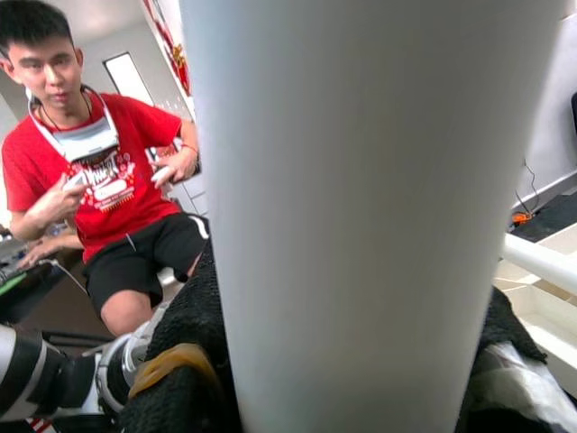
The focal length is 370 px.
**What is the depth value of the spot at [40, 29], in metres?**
Around 0.837 metres

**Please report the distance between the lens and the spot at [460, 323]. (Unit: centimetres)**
Around 5.8 centimetres

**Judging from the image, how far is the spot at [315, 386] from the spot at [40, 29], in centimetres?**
Around 106.1 centimetres

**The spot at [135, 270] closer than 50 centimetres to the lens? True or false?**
False

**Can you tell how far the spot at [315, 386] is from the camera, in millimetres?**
Around 62 millimetres

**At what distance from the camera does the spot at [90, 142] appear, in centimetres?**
Around 99.5 centimetres

